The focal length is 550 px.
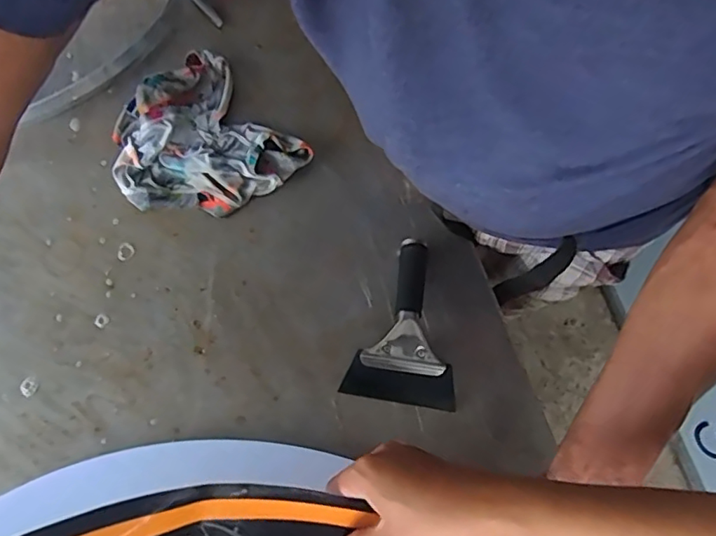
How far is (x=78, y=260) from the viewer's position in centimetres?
61.1

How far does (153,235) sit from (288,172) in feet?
0.56

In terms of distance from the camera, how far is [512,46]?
11.34 inches

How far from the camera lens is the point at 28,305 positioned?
58.4cm

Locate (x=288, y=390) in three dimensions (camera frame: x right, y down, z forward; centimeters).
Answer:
(-7.6, 13.3, 58.5)

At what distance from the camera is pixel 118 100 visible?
2.171 ft

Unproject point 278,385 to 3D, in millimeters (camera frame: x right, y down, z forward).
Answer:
(-87, 127, 585)

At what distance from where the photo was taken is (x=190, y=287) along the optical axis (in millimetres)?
607

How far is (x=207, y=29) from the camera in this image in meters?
0.72

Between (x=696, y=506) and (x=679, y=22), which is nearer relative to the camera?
(x=679, y=22)

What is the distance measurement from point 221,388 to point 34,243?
27.3 centimetres

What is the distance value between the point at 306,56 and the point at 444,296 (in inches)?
13.54

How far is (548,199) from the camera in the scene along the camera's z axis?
0.44 meters

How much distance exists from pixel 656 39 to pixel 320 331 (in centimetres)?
42.1

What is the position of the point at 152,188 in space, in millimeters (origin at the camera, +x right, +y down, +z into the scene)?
(-239, -91, 629)

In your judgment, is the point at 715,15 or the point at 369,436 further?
the point at 369,436

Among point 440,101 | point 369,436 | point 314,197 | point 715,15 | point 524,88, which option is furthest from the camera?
point 314,197

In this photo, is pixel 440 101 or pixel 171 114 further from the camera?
pixel 171 114

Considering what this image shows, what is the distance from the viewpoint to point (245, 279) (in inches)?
24.18

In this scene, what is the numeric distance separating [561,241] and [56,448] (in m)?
0.54

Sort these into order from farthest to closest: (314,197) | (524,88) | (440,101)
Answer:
(314,197) > (440,101) > (524,88)

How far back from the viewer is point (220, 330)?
0.60m

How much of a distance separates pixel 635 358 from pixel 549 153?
0.579ft
